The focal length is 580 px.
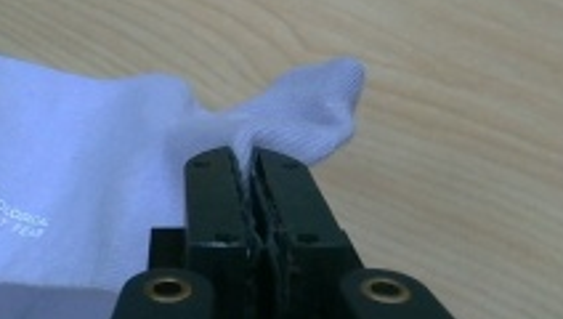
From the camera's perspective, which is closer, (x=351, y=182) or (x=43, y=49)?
(x=351, y=182)

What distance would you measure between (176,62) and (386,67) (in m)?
0.09

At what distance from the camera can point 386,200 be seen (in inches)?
8.07

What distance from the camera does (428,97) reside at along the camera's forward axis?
0.23 metres

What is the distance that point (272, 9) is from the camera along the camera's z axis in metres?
0.26

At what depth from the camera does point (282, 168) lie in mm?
102

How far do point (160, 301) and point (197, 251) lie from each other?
12 millimetres

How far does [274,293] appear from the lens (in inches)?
3.16

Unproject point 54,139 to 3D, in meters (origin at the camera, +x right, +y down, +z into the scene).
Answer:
(-0.069, -0.006, 0.167)

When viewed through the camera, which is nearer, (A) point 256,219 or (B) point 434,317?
(B) point 434,317

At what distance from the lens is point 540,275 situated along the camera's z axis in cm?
19.3

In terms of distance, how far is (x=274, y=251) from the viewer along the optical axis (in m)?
0.08

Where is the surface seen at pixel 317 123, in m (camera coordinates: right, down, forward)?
(0.008, -0.008, 0.137)

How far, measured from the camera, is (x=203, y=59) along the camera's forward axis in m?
0.24

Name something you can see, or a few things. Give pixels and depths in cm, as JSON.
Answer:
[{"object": "sock", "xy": [30, 190], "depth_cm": 15.8}]

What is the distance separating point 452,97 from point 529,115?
27 mm

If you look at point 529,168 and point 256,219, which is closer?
point 256,219

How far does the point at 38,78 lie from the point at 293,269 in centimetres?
13.4
